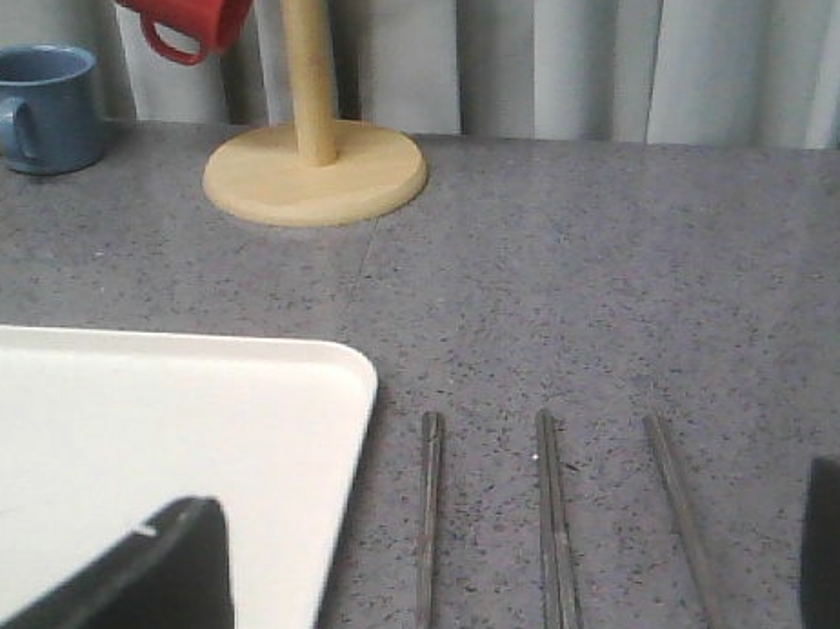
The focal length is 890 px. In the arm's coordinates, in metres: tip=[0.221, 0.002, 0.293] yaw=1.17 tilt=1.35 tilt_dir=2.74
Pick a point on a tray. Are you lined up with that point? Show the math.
Tray: pixel (68, 431)
Going straight down, the gripper lands: below the image
Gap right in the image: about -0.199 m
Gap up in the image: about 0.223 m
Image right, in the arm's axes = (cos(yaw), sin(yaw)) = (cos(1.17), sin(1.17)) = (0.390, 0.921)
Image up, in the arm's axes = (-sin(yaw), cos(yaw)) = (-0.921, 0.390)
Move = gap right * image right + gap up * image up = -0.199 * (0.390, 0.921) + 0.223 * (-0.921, 0.390) = (-0.283, -0.096) m
New position = tip + move = (0.221, 0.002) + (-0.283, -0.096) = (-0.062, -0.094) m
Length of the move = sqrt((-0.283)^2 + (-0.096)^2) = 0.299 m
Lined up (within 0.02 m)? 0.299 >= 0.02, so no
